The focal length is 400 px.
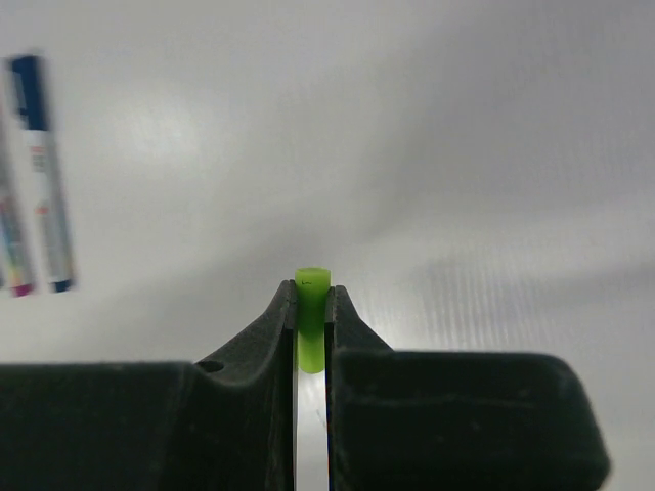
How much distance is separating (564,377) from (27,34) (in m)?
0.30

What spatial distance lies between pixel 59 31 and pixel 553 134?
0.26m

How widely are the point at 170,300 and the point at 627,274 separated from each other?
243mm

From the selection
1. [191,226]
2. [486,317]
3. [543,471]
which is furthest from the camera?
[191,226]

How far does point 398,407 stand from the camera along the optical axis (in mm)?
34

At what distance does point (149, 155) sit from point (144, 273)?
7.0cm

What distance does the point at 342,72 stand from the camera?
19.3cm

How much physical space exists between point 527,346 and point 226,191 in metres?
0.18

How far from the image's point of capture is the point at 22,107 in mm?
233

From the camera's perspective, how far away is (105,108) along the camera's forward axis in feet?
0.74

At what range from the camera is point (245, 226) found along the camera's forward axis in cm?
22.1

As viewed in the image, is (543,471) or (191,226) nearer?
(543,471)

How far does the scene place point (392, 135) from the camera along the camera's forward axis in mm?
194

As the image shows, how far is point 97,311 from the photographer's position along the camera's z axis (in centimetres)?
25.6

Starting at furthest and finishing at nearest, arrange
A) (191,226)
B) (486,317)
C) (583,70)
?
1. (191,226)
2. (486,317)
3. (583,70)

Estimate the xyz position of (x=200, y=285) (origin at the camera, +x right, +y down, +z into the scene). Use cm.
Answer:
(-7.9, 2.5, 23.5)

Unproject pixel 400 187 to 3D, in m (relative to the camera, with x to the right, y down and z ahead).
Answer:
(0.032, -0.027, 0.198)

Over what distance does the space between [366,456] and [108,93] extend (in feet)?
0.82

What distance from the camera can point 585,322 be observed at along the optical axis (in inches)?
7.57

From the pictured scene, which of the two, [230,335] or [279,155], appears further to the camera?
[230,335]

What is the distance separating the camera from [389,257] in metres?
0.21

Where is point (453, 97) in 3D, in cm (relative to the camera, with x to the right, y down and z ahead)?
(5.5, -6.7, 18.4)

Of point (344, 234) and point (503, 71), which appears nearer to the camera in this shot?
point (503, 71)
